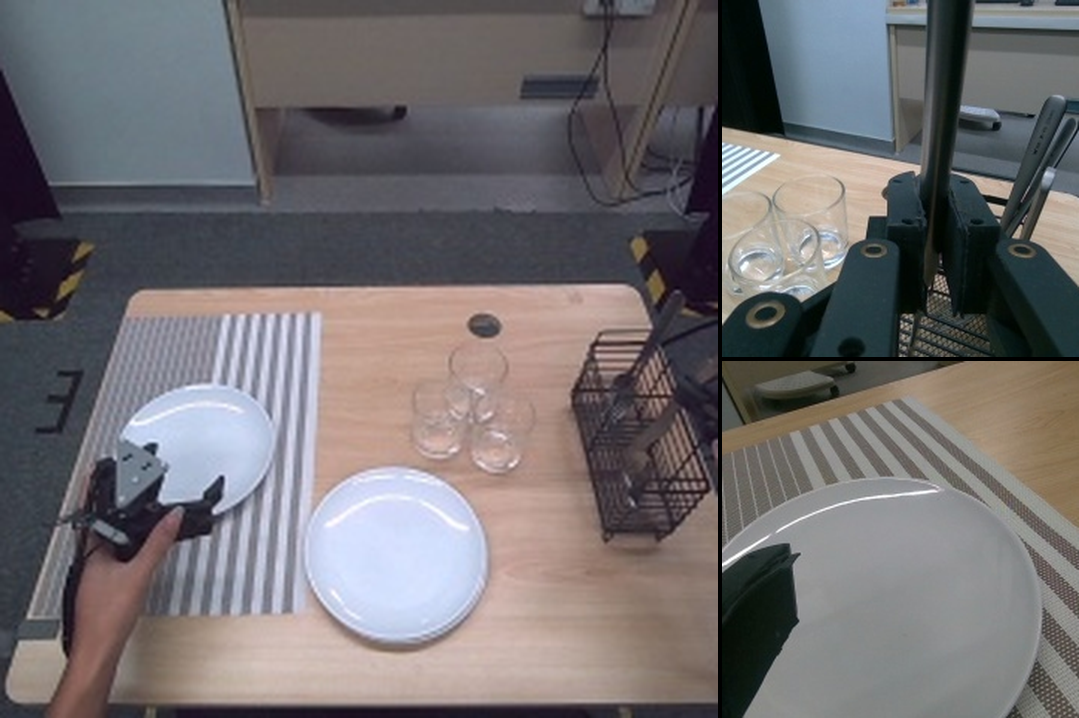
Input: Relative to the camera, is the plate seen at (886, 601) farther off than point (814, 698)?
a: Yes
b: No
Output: a
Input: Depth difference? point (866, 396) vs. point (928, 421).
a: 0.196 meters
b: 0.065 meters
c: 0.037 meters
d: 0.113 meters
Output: b
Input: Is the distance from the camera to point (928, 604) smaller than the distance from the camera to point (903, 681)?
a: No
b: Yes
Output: a
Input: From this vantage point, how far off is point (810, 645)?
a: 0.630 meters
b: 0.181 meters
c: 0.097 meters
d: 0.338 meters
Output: b
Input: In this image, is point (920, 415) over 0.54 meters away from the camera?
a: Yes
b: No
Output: b
